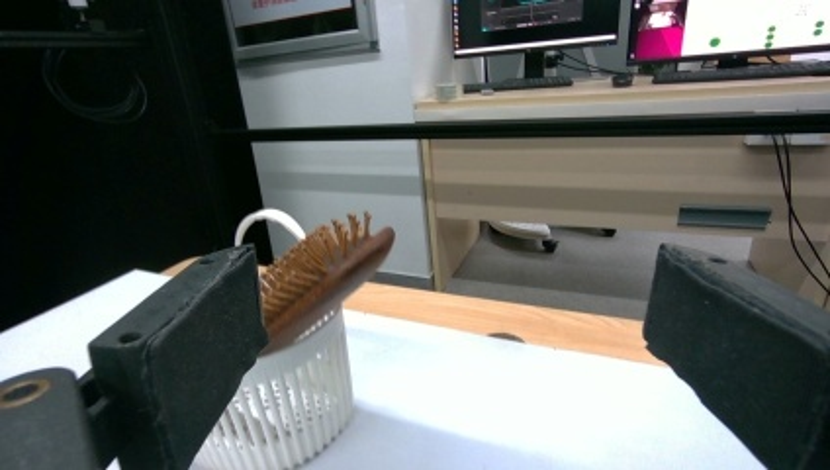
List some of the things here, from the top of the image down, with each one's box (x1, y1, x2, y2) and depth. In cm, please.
- black computer monitor: [626, 0, 830, 65]; 126.4 cm
- black keyboard: [652, 61, 830, 84]; 113.2 cm
- black computer mouse: [611, 72, 634, 88]; 128.2 cm
- black keyboard: [464, 76, 574, 94]; 151.2 cm
- wooden desk: [415, 76, 830, 300]; 127.2 cm
- white plastic basket: [194, 210, 354, 470]; 27.3 cm
- wooden hair brush: [260, 213, 395, 354]; 22.7 cm
- office chair: [487, 221, 617, 253]; 193.3 cm
- wooden desk: [0, 270, 763, 470]; 34.6 cm
- wooden desk: [345, 282, 664, 364]; 42.5 cm

